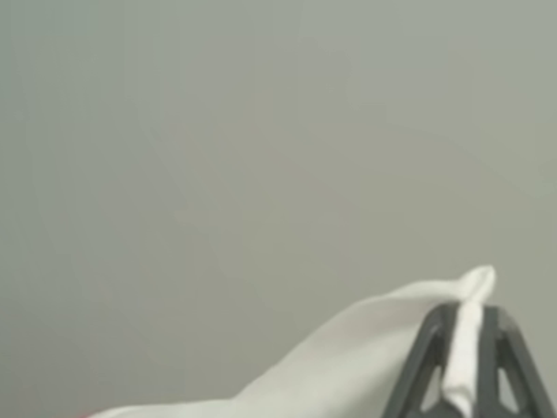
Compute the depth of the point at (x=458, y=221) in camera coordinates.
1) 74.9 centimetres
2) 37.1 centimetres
2)
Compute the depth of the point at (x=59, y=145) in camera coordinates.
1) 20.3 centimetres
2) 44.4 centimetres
2)
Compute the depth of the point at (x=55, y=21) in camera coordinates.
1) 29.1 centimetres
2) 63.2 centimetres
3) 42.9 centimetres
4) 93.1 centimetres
3)
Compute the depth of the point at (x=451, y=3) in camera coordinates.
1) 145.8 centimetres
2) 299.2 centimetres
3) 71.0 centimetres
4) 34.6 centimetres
4)
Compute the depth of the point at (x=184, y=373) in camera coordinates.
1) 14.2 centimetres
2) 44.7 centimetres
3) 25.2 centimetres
2)
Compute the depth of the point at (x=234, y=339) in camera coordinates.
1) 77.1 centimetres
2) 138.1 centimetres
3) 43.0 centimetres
3)
